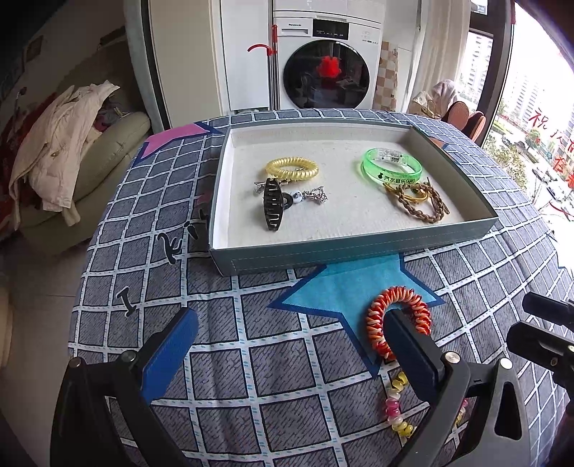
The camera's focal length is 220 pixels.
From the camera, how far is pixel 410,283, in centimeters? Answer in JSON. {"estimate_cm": 16}
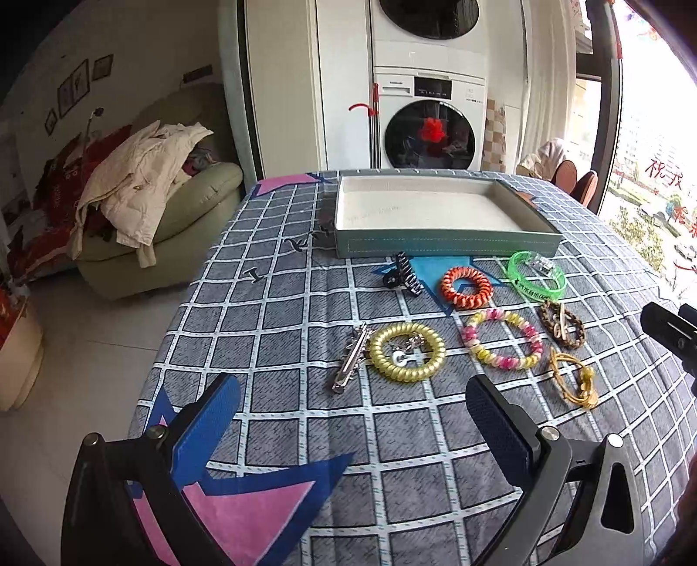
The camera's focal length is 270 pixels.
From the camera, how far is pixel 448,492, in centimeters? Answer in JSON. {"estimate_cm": 12}
